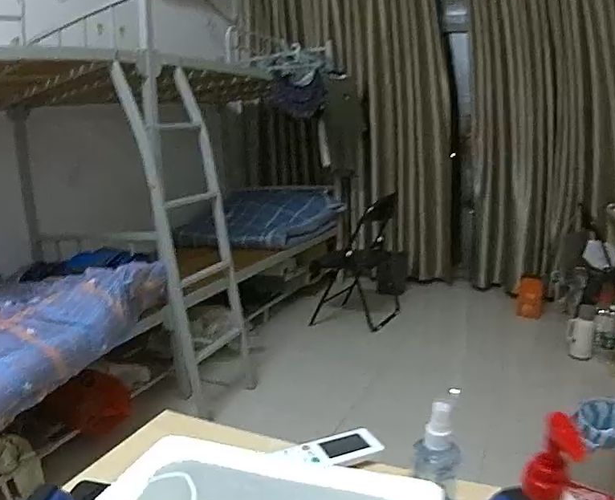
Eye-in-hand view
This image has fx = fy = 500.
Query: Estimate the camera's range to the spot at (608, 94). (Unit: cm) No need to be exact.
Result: 267
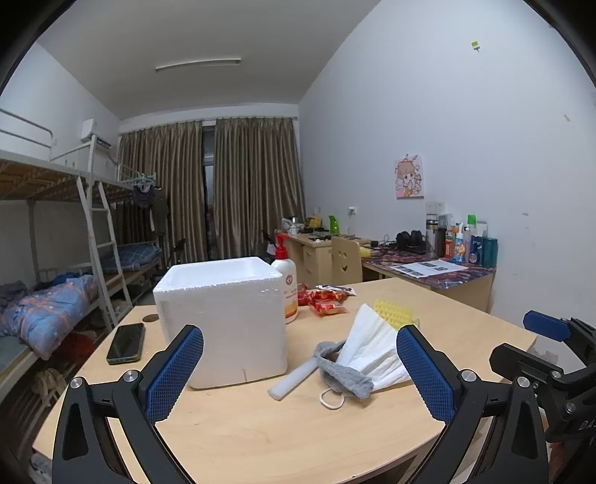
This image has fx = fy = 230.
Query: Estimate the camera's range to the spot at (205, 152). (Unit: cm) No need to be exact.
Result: 322
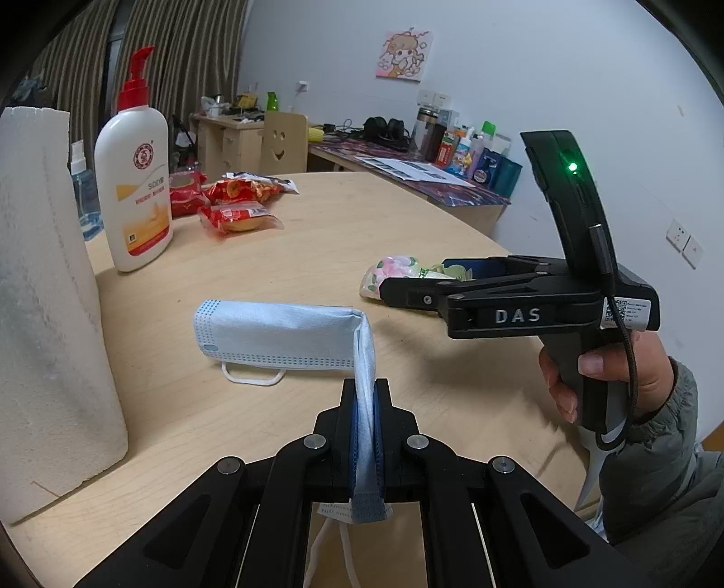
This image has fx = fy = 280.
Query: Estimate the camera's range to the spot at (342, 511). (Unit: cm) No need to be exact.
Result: 9
